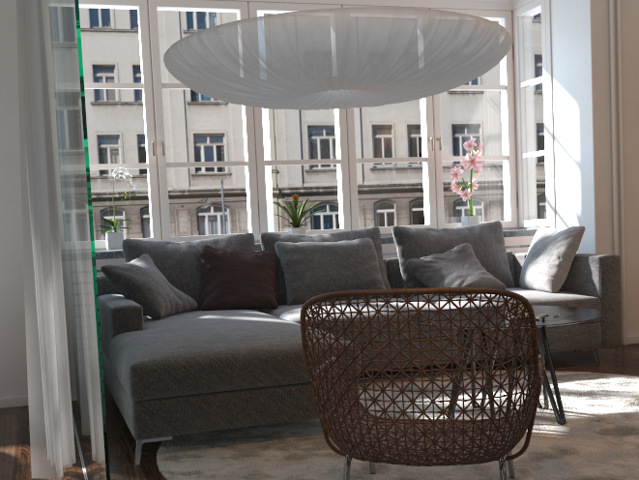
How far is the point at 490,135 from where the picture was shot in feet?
179

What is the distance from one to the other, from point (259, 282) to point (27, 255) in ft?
7.41

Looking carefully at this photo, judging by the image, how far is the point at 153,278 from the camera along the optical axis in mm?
4796

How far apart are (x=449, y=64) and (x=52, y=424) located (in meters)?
1.99

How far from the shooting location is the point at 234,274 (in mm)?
5111

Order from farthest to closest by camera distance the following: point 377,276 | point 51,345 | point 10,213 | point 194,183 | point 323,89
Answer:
point 194,183 > point 377,276 > point 10,213 > point 323,89 > point 51,345

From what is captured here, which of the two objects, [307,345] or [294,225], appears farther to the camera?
[294,225]

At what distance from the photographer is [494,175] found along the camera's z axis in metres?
54.5

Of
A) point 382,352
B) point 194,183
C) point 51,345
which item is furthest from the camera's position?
point 194,183

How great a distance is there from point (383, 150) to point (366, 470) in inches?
2095

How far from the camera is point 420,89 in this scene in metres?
3.64

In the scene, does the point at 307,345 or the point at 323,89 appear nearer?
the point at 307,345

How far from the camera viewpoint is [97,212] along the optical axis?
197 ft

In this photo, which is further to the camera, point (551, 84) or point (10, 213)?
point (551, 84)

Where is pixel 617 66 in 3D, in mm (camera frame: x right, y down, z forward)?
(1992, -1156, 5839)

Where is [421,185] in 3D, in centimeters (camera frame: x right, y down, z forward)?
(649, -347, 5520)

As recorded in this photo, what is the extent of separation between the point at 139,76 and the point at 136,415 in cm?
5912

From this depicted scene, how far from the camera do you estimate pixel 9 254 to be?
4.61 meters

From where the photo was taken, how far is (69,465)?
123 inches

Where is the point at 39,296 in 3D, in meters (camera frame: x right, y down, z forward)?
(-0.98, 0.20, 2.97)

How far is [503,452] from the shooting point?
242cm

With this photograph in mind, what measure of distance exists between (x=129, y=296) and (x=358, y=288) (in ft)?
4.69

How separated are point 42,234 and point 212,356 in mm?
843
